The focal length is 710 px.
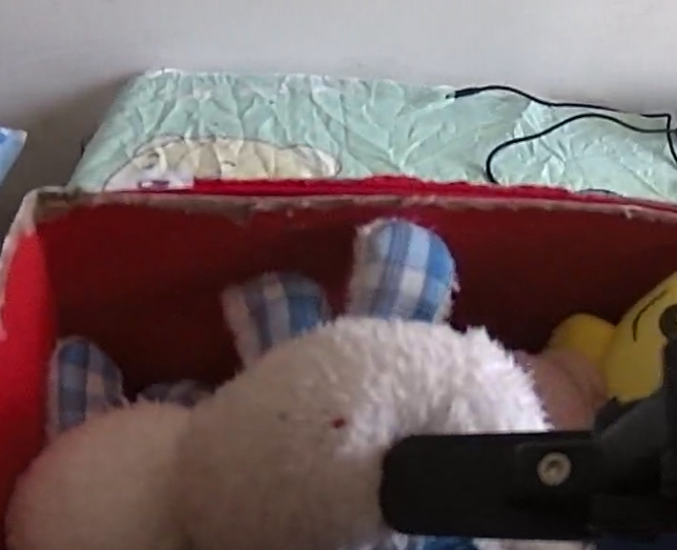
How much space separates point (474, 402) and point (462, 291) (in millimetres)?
109

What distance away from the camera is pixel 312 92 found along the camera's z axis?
22.59 inches

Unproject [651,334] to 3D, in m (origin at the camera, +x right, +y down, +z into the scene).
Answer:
(0.094, 0.016, 0.200)

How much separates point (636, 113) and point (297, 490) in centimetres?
62.3

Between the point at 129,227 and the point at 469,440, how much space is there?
0.14 meters

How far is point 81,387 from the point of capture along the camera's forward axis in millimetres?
211

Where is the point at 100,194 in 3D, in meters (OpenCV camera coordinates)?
(-0.070, -0.026, 0.202)

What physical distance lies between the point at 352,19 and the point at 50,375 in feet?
1.51

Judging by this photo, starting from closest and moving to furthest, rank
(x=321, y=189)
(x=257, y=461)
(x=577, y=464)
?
(x=577, y=464)
(x=257, y=461)
(x=321, y=189)

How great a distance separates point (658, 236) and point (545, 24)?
42.3 cm

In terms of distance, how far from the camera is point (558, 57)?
1.996 ft

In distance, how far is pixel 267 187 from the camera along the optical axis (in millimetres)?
215

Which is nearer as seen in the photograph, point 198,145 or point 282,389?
point 282,389

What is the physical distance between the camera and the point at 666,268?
0.23 metres

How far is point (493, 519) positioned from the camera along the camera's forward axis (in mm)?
102

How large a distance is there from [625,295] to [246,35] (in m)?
0.45

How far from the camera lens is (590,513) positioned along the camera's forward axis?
90 mm

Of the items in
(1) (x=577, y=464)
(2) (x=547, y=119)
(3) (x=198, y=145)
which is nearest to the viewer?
(1) (x=577, y=464)

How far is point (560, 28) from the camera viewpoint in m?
0.59

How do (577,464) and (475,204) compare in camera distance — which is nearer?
(577,464)

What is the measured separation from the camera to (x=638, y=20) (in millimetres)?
584

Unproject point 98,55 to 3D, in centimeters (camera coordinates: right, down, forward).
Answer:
(-21.3, -19.8, 58.3)

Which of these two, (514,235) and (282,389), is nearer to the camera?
(282,389)
